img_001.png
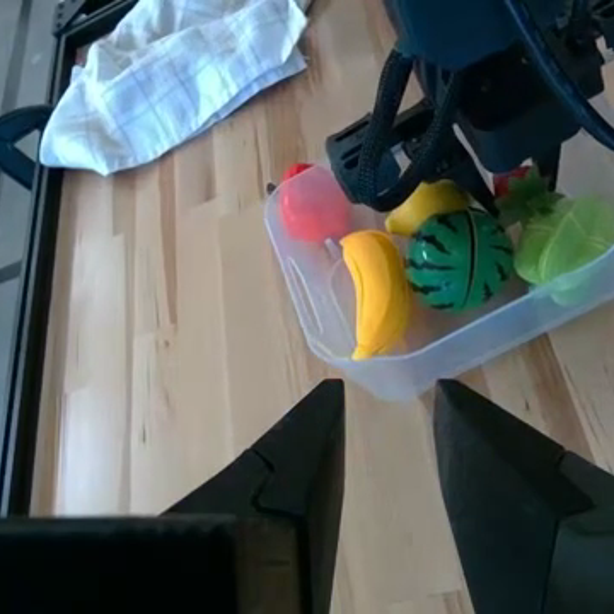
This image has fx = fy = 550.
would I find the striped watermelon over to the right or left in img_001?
right

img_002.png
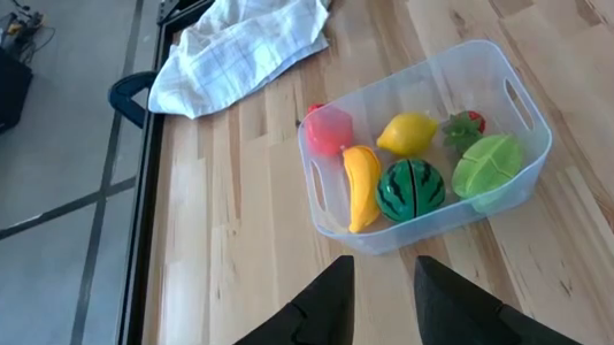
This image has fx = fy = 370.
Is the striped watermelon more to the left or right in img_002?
right

